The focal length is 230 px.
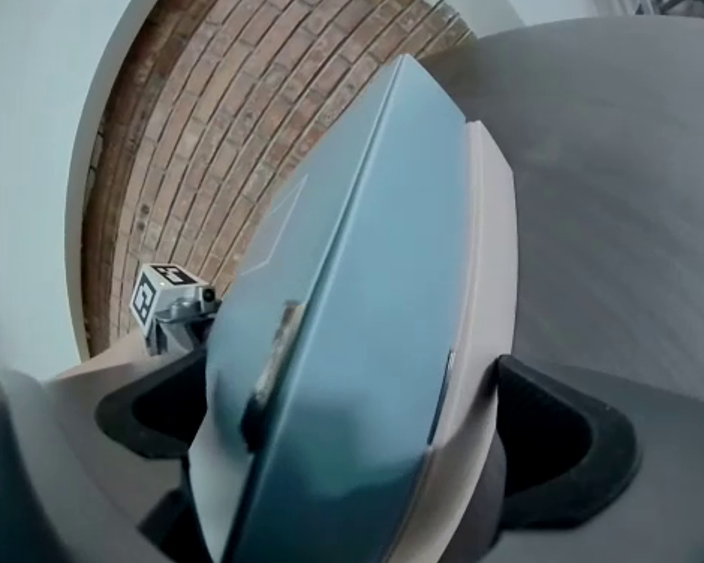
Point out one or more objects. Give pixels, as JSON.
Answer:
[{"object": "binder", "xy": [343, 354]}]

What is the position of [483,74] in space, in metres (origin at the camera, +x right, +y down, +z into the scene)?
(0.179, -0.268, 0.203)

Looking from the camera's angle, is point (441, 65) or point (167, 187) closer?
point (441, 65)

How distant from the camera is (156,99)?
0.374 m

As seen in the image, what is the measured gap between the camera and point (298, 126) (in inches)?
20.44

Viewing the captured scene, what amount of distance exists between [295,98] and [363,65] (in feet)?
0.667

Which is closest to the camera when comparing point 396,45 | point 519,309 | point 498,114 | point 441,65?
point 519,309

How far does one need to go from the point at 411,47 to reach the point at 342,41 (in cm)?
19.4

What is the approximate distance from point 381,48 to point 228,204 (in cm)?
63.1

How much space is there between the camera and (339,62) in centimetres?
42.7

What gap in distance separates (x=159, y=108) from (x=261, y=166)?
0.347 meters

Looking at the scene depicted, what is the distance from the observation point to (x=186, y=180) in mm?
539

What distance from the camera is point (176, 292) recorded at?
22.8cm

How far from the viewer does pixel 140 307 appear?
0.211 meters

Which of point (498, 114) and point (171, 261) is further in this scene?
point (171, 261)

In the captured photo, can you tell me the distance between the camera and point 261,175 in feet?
1.917

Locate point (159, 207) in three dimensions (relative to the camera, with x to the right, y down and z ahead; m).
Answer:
(-0.614, -0.219, 0.564)

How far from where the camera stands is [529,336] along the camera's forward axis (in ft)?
0.345
